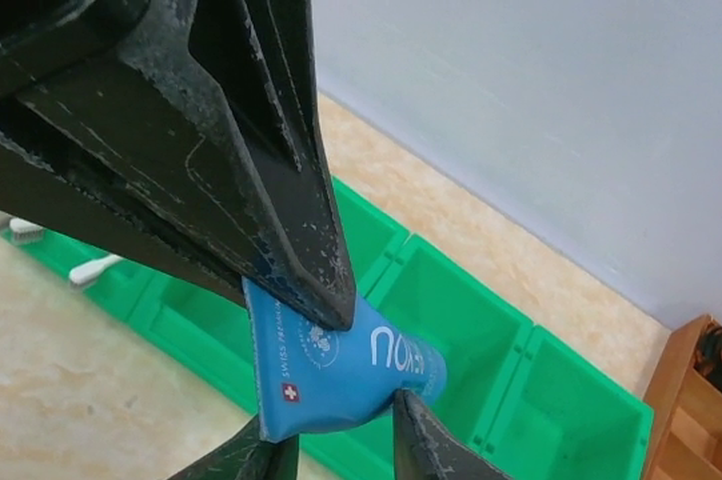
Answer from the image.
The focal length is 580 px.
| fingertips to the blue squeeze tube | 2.4 cm |
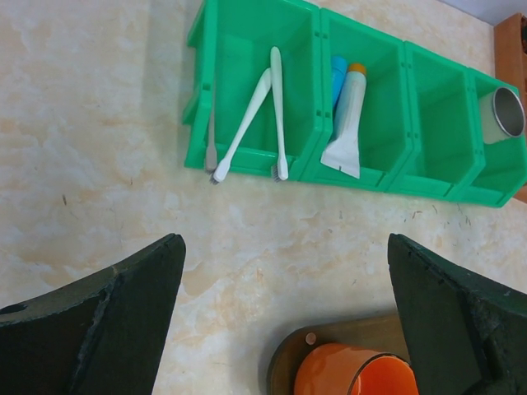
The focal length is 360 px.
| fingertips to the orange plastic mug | 18.8 cm |
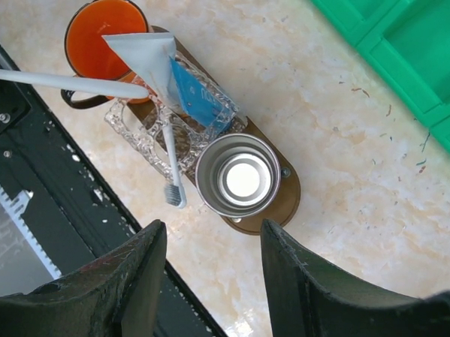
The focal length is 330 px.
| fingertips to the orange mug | 29.1 cm |
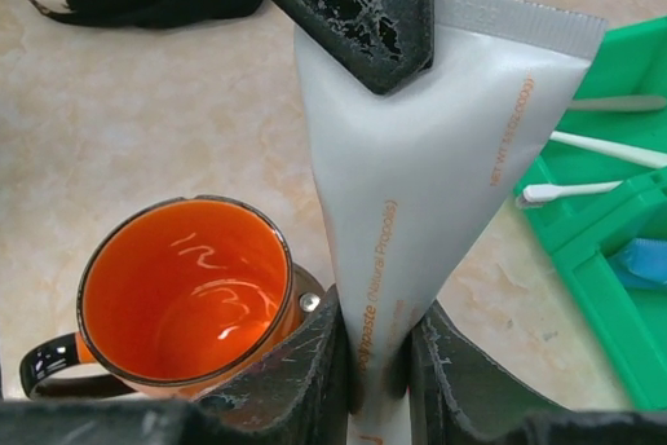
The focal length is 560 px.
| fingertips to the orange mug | 18.5 cm |
